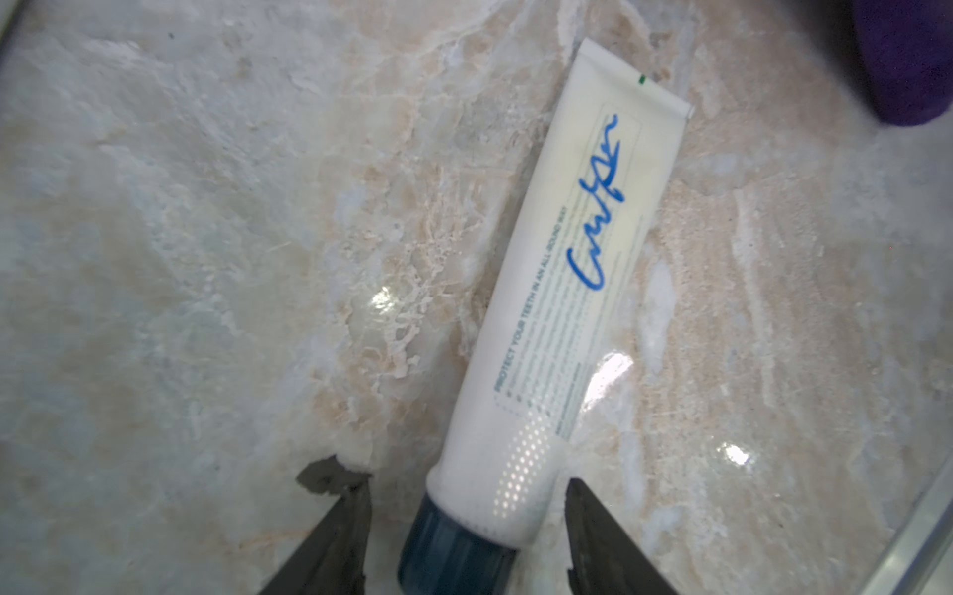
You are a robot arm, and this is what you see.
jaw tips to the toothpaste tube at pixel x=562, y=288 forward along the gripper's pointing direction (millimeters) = 27
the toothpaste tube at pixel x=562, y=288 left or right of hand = right
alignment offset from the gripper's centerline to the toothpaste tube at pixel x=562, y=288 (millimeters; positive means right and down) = 26, -46
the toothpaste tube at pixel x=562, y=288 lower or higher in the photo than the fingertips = higher
